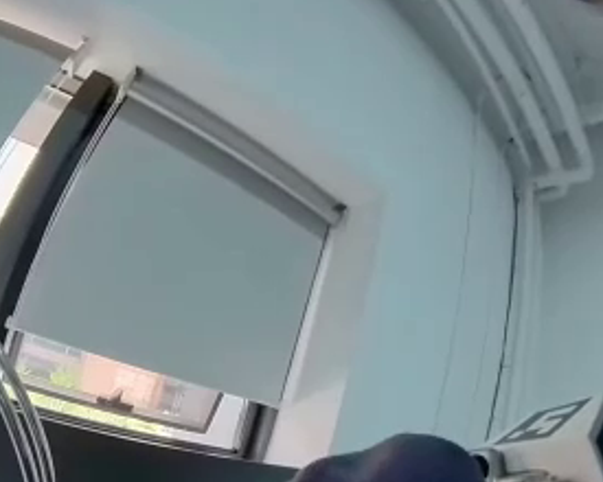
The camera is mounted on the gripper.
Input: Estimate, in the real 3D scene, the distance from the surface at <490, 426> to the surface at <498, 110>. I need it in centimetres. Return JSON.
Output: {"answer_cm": 162.2}
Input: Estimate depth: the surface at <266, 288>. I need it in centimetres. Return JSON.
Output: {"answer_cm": 90.1}
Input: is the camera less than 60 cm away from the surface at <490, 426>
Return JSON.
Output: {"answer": false}
